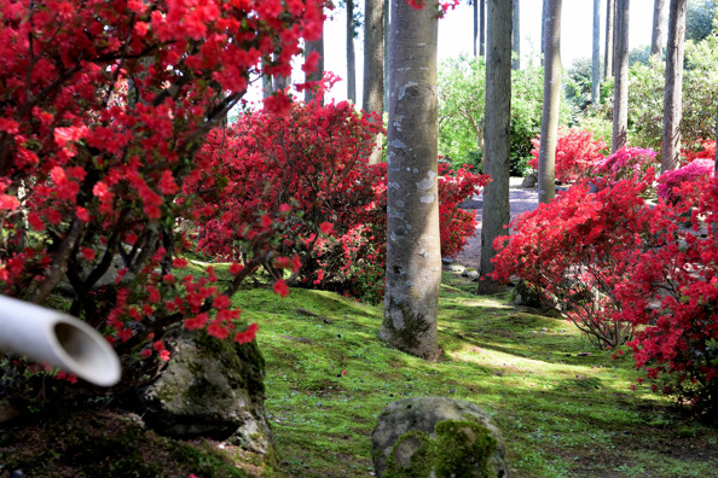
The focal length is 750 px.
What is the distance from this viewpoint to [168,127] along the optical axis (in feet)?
10.6

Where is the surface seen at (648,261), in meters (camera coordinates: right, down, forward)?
(2.56, 0.21, 6.69)

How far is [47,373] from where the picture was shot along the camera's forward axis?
3750 mm

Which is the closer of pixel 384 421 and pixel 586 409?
pixel 384 421

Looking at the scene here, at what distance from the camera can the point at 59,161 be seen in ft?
10.2

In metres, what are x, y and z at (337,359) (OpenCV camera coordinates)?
(-0.21, 1.22, 7.55)

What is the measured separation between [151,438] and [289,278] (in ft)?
23.2

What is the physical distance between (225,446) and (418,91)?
4855mm

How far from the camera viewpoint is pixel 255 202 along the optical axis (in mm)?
10012

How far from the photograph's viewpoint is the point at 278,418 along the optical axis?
564 cm

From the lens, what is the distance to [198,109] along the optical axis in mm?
3391

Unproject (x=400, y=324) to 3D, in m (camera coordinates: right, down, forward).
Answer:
(0.46, 0.94, 8.18)

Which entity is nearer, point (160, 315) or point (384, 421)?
point (160, 315)

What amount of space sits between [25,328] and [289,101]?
2197mm

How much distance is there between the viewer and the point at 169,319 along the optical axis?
3.56 meters

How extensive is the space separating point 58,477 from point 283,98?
2.10 metres

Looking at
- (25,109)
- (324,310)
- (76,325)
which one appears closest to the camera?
(76,325)

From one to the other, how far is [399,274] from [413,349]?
833mm

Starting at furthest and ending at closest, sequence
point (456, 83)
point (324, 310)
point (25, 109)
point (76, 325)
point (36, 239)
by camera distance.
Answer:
point (456, 83), point (324, 310), point (36, 239), point (25, 109), point (76, 325)

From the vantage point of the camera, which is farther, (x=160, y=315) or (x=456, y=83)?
(x=456, y=83)

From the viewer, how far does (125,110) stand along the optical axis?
3.44m

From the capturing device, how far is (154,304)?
349 centimetres

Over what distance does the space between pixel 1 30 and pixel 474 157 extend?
2359 cm
